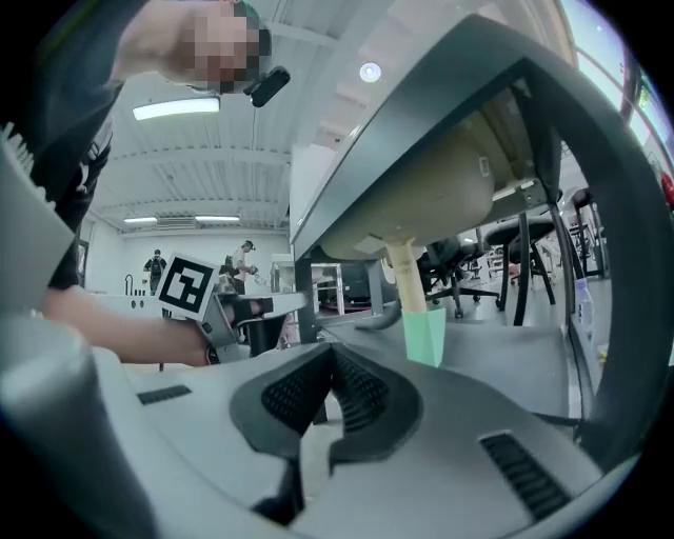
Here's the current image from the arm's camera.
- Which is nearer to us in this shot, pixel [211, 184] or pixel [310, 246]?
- Pixel [310, 246]
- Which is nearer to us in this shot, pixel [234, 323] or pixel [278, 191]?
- Pixel [234, 323]
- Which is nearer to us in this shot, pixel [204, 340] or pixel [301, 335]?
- Pixel [204, 340]
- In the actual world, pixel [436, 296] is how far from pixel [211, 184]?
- About 4.348 meters
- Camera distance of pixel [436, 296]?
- About 1.179 meters
